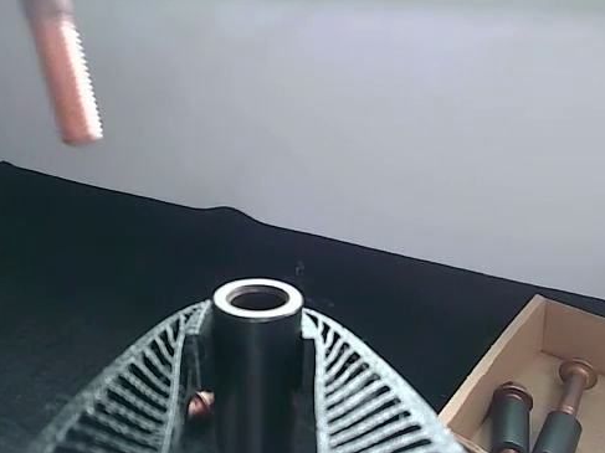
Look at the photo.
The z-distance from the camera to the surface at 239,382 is 11.8cm.
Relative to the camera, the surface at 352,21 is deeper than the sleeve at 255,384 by 37.1cm.
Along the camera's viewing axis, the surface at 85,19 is 60.5cm out.
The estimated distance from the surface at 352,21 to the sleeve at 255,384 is 42.9cm.
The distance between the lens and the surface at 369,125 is 51.4cm.
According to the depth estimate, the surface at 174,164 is 62.0cm from the camera.
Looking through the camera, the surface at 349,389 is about 10.2cm away.
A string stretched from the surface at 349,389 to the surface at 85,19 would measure 61.5cm.
